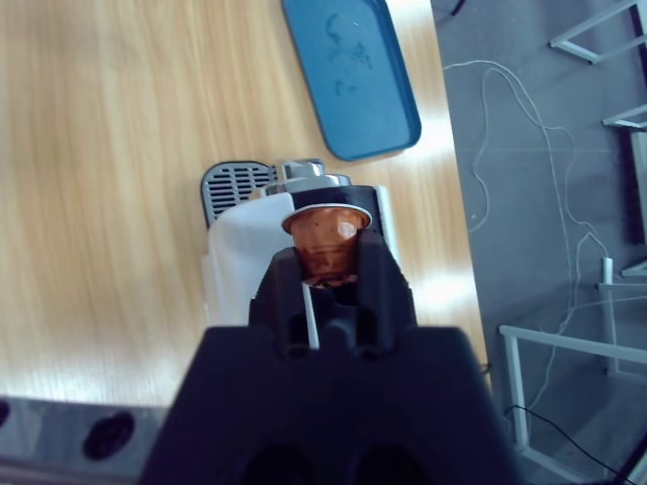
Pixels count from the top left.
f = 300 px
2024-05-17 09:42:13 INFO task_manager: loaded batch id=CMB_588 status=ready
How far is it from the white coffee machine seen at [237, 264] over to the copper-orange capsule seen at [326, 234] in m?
0.06
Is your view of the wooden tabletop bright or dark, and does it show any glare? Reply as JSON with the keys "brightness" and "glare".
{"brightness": "bright", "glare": true}
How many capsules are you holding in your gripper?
Just one
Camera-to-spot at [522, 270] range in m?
1.83
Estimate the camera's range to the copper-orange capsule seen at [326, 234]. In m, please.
0.11
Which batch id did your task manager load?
The batch id loaded was CMB_588.
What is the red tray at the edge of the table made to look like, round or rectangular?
The tray is blue rather than red, and it is rectangular with rounded corners.
